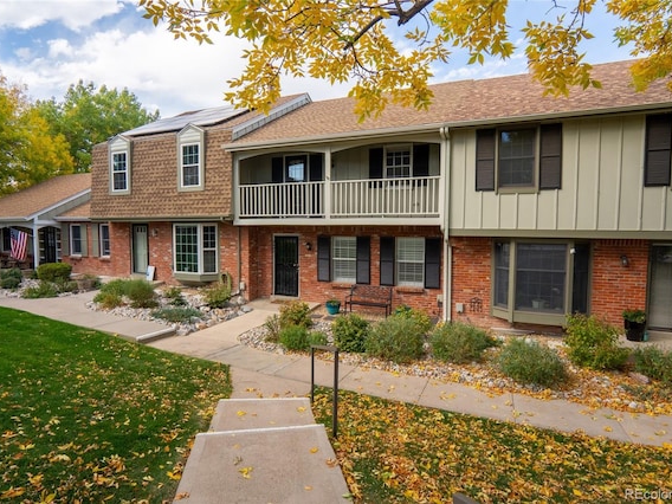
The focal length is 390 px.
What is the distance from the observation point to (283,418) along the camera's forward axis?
4.68 metres

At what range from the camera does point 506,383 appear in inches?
242

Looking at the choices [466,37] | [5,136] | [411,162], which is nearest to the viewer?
[466,37]

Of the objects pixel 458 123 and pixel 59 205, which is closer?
pixel 458 123

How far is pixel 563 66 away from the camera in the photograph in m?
5.09

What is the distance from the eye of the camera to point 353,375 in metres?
6.48

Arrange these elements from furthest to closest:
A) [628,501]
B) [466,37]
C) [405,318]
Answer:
1. [405,318]
2. [466,37]
3. [628,501]

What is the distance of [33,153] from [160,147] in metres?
15.8

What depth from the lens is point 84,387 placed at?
207 inches

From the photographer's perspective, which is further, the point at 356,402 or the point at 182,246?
the point at 182,246

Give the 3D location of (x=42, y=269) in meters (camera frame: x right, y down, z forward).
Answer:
(-10.76, 0.63, 13.77)

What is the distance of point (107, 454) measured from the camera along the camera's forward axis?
143 inches

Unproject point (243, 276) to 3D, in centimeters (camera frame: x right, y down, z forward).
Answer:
(-302, 79, 1244)

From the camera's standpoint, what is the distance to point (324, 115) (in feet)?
43.7

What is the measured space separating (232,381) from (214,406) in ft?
3.27

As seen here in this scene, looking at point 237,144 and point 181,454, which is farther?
point 237,144

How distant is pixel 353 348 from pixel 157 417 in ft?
12.8

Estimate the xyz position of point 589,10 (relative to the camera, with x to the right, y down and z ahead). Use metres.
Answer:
(3.27, -3.12, 5.10)

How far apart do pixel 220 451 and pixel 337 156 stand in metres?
9.51

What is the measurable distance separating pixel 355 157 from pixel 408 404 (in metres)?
8.01

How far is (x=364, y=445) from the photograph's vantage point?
4.15m

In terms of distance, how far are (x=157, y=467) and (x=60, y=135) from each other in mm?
33043

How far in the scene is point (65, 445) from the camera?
3.71 m
